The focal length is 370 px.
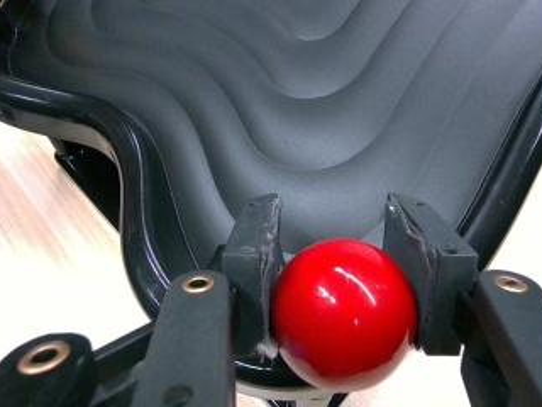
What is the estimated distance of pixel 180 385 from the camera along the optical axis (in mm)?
50

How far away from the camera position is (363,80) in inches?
6.33

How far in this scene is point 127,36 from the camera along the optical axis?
0.209 meters

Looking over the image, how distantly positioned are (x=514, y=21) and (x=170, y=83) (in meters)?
0.156

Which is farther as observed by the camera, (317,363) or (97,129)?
(97,129)

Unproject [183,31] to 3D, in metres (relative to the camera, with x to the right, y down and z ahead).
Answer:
(-0.046, -0.092, 0.200)

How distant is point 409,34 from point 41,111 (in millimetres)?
166

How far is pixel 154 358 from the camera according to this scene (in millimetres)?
55

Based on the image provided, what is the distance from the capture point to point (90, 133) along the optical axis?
0.542 feet

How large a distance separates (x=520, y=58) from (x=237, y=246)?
0.131m

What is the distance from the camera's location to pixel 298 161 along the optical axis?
0.163 meters

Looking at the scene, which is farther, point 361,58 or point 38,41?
point 38,41

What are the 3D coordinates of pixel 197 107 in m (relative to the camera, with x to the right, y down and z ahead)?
(-0.035, -0.047, 0.183)

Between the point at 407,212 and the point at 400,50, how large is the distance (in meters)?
0.097

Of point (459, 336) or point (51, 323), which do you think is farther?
point (51, 323)

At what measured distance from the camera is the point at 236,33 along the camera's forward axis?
0.624 feet

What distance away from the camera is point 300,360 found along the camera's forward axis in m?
0.077

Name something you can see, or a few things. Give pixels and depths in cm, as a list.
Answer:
- red knob (342,311): 7.4 cm
